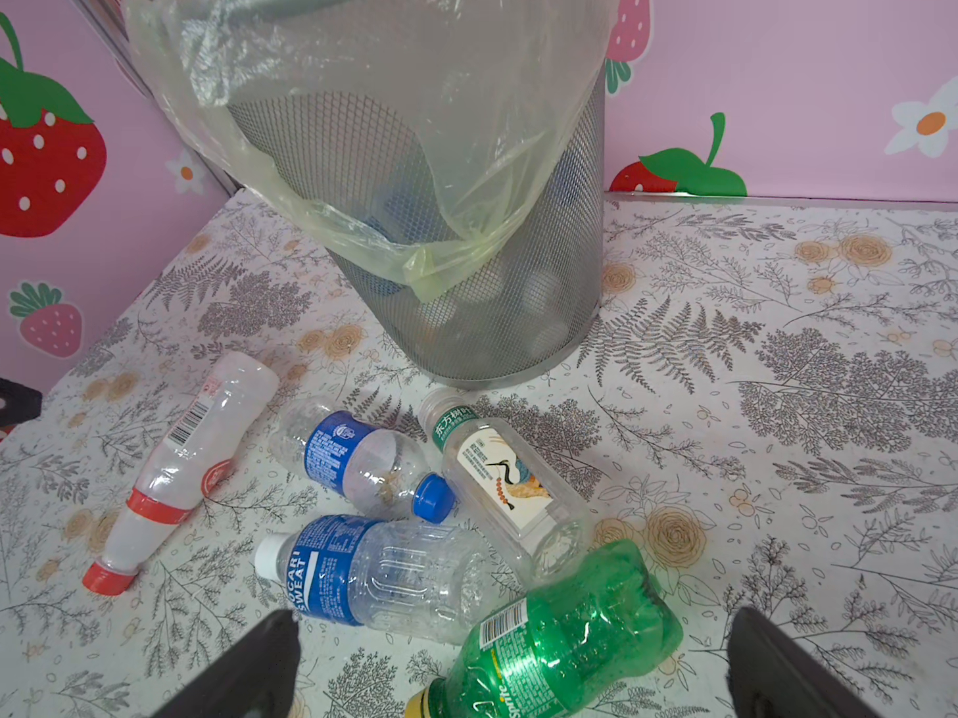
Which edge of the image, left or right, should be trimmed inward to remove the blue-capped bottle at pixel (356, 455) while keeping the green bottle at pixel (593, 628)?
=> left
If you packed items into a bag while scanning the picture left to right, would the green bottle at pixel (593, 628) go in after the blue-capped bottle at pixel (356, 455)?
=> yes
